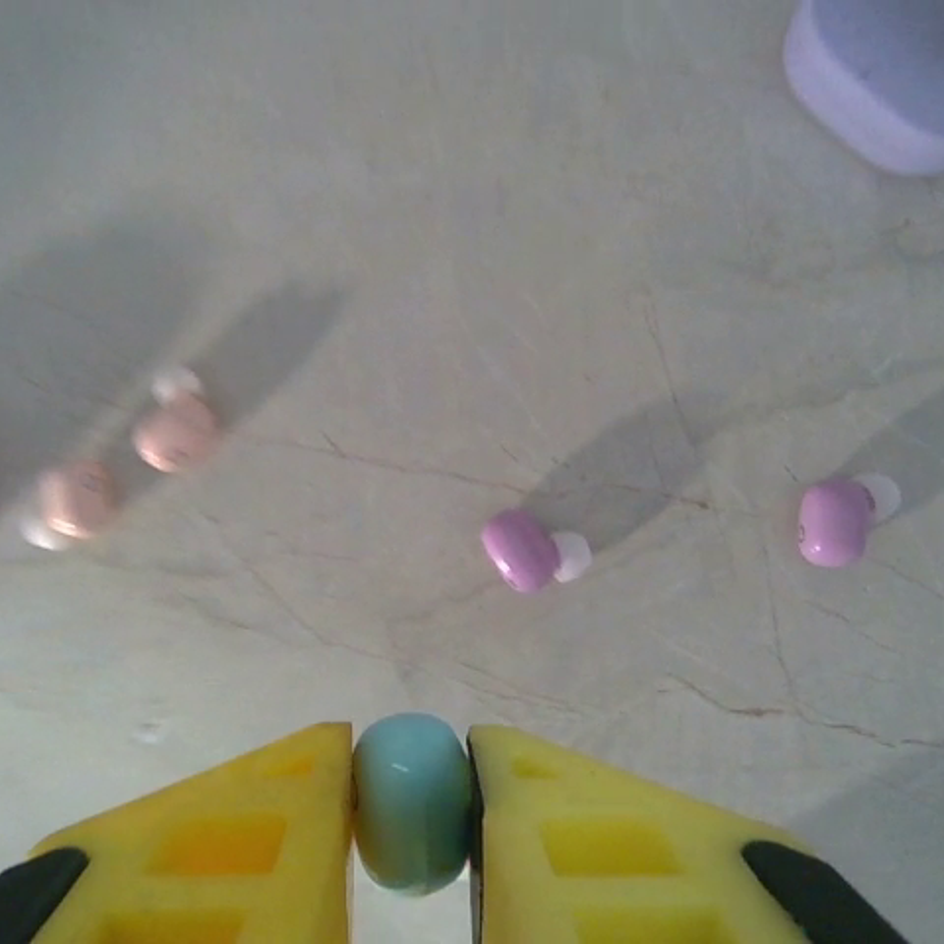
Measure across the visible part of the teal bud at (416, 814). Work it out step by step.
Actual size ≈ 1.9 cm
Endpoints: (413, 712), (419, 895)
Apparent size = √((419 − 413)² + (895 − 712)²) = 183 px
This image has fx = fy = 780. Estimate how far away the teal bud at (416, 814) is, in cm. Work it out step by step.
Distance = focal length × actual size ÷ apparent size = 780 × 1.9 ÷ 183 = 8.1 cm
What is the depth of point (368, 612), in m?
0.207
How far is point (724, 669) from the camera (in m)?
0.196
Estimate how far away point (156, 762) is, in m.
0.212
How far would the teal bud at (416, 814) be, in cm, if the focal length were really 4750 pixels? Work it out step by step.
Distance = focal length × actual size ÷ apparent size = 4750 × 1.9 ÷ 183 = 49.3 cm
